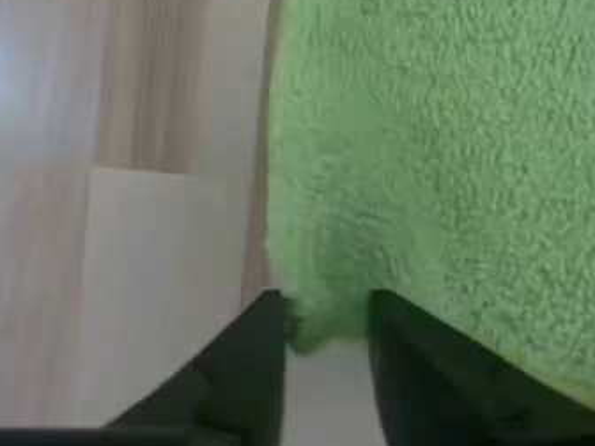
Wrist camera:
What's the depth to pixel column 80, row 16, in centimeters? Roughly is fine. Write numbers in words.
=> fifteen centimetres
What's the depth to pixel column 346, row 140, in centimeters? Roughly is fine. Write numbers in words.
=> thirteen centimetres
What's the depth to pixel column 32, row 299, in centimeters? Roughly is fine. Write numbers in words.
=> fifteen centimetres
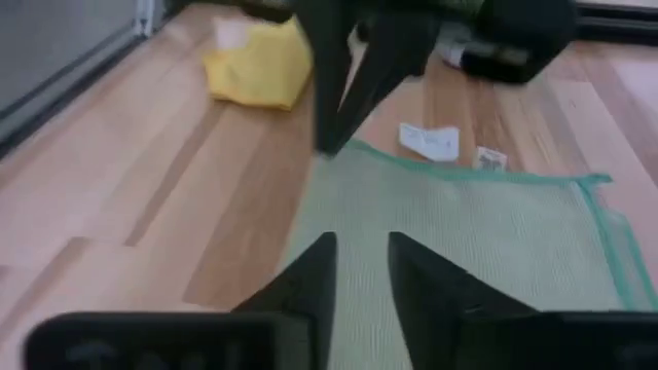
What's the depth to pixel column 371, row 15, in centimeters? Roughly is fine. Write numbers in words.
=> seventeen centimetres
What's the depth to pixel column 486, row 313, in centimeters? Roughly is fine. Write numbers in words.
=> six centimetres
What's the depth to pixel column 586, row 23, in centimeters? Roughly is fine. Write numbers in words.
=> forty-one centimetres
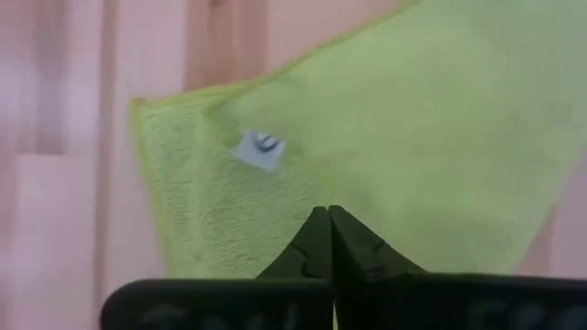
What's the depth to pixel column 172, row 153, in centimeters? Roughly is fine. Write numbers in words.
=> fifteen centimetres
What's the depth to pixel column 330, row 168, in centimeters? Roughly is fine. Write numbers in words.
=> fourteen centimetres
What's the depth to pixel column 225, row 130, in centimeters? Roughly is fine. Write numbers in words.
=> fourteen centimetres
